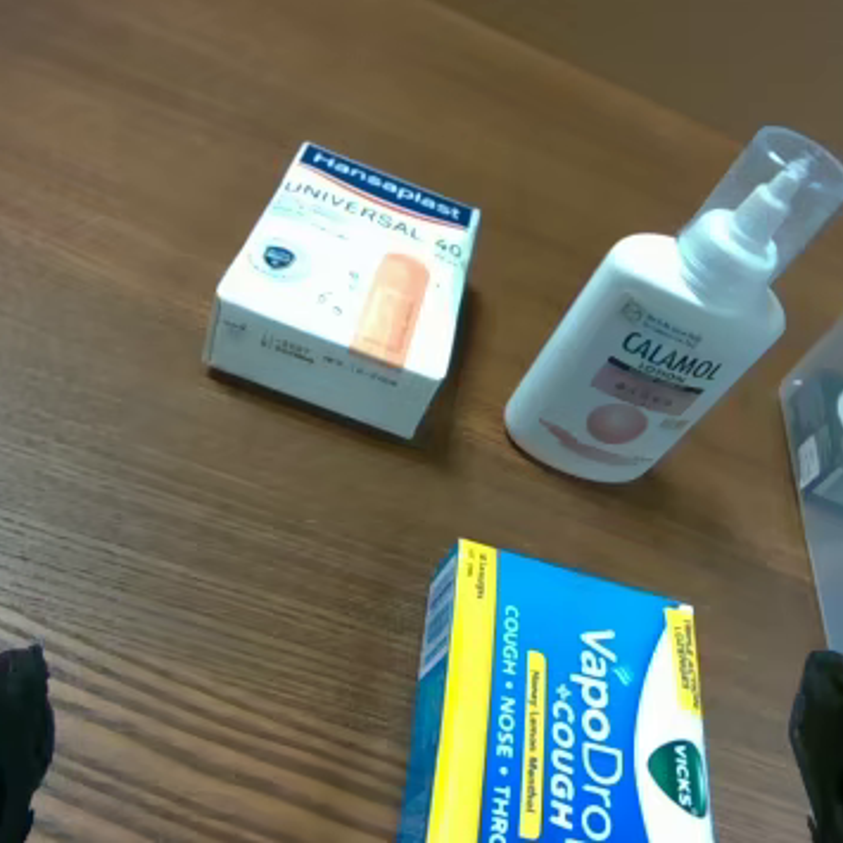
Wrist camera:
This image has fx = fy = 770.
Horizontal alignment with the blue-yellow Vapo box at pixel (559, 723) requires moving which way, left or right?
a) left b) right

b

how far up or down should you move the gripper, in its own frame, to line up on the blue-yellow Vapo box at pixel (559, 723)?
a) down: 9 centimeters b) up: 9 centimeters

a

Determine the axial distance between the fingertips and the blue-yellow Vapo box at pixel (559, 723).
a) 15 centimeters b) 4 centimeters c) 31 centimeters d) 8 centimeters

d

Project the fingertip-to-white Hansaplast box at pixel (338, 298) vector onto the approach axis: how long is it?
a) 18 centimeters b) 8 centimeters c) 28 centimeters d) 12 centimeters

a

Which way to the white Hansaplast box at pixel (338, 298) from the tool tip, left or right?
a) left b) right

a

